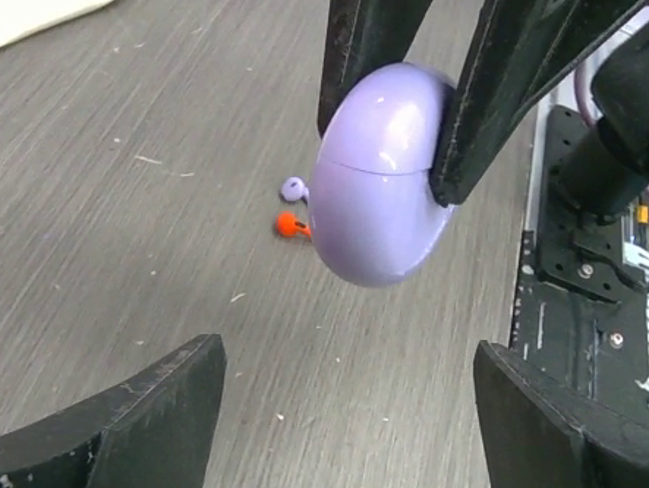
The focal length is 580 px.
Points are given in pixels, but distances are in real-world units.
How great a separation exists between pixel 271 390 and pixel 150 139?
0.623 ft

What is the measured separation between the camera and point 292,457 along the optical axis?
298mm

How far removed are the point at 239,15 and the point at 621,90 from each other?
0.303 meters

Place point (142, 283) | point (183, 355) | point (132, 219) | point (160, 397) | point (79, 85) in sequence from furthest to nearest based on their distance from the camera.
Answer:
point (79, 85) → point (132, 219) → point (142, 283) → point (183, 355) → point (160, 397)

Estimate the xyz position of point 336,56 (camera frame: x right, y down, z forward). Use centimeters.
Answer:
(0.2, -3.7, 11.8)

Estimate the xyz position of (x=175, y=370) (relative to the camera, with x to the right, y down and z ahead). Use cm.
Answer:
(-2.9, 2.5, 11.3)

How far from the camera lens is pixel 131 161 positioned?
14.95 inches

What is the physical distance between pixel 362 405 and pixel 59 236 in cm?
19.9

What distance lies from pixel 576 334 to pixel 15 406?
0.346 meters

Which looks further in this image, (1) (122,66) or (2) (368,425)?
(1) (122,66)

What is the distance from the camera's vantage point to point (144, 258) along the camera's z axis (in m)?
0.343

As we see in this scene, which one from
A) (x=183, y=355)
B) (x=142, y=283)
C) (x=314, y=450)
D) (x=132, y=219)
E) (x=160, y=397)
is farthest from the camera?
(x=132, y=219)

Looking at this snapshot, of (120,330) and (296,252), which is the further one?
(296,252)

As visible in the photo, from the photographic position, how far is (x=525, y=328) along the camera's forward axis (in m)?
0.384

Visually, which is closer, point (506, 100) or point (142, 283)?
point (506, 100)

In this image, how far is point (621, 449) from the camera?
0.239 ft

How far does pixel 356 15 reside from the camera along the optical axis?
11.4cm

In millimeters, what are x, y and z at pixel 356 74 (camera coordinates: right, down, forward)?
(7, -34, 119)

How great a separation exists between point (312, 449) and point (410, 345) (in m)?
0.092

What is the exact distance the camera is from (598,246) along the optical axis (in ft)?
1.411

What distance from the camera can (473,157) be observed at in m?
0.113

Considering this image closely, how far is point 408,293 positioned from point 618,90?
191mm

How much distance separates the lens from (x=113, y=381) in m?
0.298
